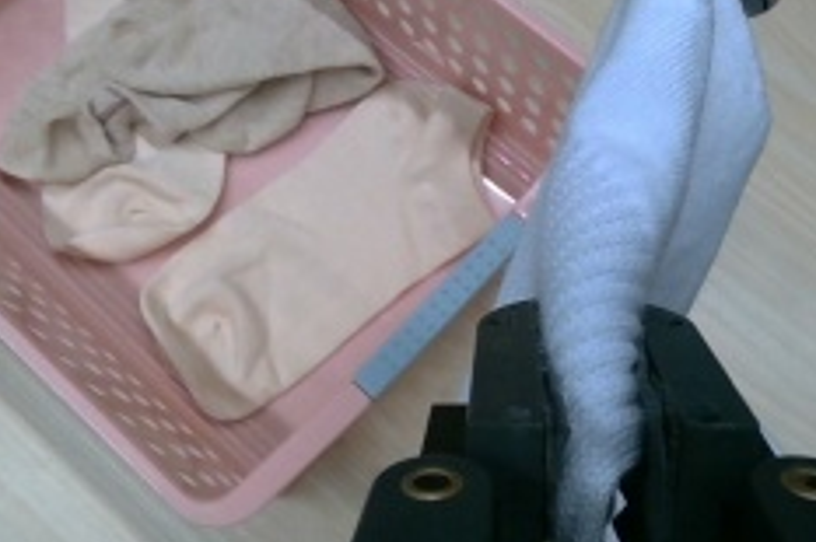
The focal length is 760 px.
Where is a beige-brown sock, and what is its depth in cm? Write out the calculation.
Pixel: (281, 281)
Endpoints: (172, 365), (485, 118)
Span in pixels = √((485 - 172)² + (365 - 118)²) = 399 px
Actual span ≈ 17.2 cm
Depth = focal length · actual span / span in pixels = 760 · 17.2 / 399 = 32.8 cm
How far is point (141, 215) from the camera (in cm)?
34.1
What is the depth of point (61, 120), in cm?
33.9
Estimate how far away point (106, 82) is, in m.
0.338
